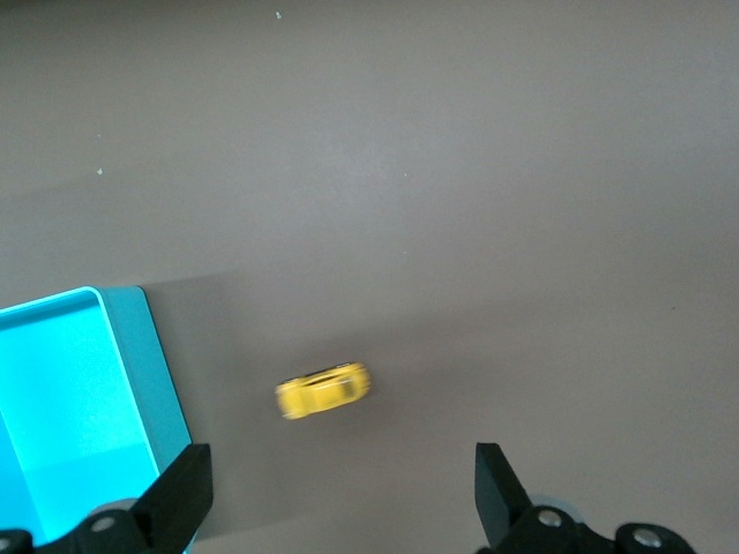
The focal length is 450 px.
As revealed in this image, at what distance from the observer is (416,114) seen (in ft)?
1.725

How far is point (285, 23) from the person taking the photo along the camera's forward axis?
513 mm

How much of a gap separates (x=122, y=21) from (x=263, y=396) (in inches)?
18.63

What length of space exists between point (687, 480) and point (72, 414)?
0.798 m

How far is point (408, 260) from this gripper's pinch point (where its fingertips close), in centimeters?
39.5

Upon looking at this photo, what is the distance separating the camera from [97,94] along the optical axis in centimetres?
52.1

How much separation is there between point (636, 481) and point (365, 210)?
498 mm

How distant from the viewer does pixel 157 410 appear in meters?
0.506

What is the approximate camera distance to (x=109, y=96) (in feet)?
1.710

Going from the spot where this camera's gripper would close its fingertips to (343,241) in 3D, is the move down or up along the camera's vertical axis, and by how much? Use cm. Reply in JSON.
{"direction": "up", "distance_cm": 11.1}

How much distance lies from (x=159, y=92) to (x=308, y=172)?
0.646ft

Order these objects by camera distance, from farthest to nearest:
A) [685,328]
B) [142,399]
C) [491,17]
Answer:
[685,328] > [491,17] > [142,399]

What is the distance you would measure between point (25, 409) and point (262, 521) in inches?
13.06

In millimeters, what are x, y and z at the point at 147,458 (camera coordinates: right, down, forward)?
(-289, 227, 569)

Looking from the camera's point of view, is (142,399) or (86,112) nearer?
(142,399)

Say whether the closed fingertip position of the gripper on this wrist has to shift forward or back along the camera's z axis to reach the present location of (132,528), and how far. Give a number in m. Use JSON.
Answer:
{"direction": "back", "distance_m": 0.062}

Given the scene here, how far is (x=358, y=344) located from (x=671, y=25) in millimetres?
525

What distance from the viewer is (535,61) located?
52.0 centimetres

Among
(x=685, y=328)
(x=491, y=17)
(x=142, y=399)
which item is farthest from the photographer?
(x=685, y=328)

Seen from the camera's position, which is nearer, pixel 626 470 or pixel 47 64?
pixel 47 64

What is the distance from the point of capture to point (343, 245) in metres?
0.543

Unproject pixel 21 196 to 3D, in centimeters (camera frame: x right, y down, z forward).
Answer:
(-42.3, -10.3, 53.3)

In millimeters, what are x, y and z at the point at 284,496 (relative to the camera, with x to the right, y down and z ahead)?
(-115, 280, 579)

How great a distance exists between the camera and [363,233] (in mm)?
541

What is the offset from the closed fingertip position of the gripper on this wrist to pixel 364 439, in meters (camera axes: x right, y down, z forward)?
(-0.001, 0.139, 0.406)

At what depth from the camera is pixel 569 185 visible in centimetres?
53.6

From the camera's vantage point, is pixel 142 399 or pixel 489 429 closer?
pixel 142 399
